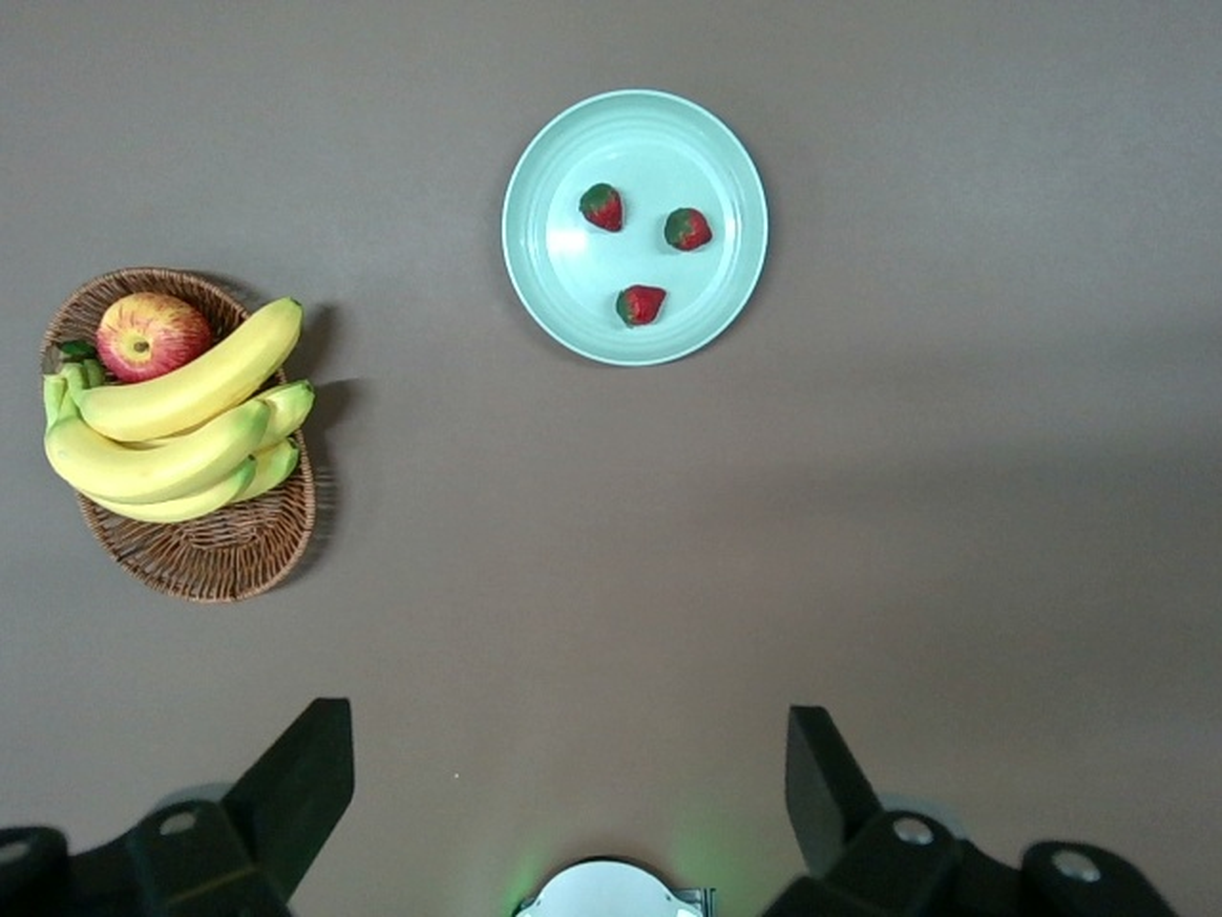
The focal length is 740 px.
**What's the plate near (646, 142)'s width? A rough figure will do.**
198 mm

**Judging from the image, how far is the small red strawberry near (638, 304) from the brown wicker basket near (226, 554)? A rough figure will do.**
417 mm

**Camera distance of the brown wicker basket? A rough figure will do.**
642 mm

